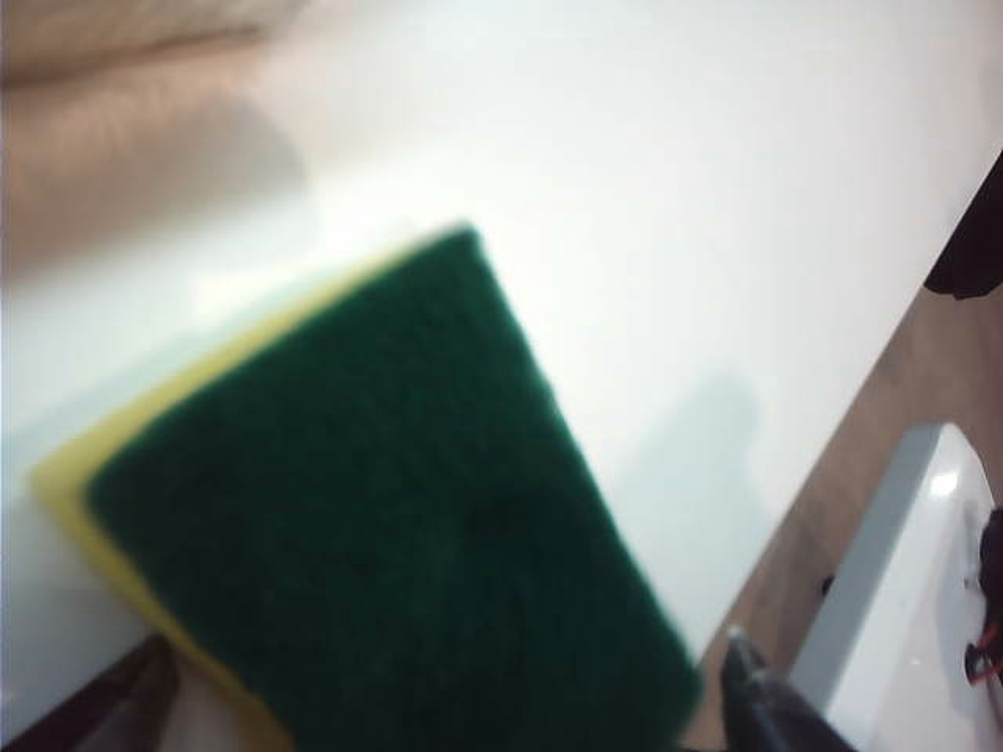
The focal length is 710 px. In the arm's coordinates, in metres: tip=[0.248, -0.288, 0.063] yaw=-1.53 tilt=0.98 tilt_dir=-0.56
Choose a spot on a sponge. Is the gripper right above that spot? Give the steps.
Sponge: at (378, 517)
Going straight down, the gripper lands at: (343, 641)
Error right in the image ≈ 0.005 m
Error up in the image ≈ 0.020 m
Image right, in the arm's axes = (cos(yaw), sin(yaw)) = (cos(-1.53), sin(-1.53)) = (0.041, -0.999)
Image up, in the arm's axes = (-sin(yaw), cos(yaw)) = (0.999, 0.041)
Move = error right × image right + error up × image up = 0.005 × (0.041, -0.999) + 0.020 × (0.999, 0.041) = (0.020, -0.004) m
Target = tip + move = (0.248, -0.288) + (0.020, -0.004) = (0.268, -0.292) m
Distance to move = √(0.020² + (-0.004)²) = 0.02040 m
Lined up (within 0.02 m)? 0.02040 ≥ 0.02, so no
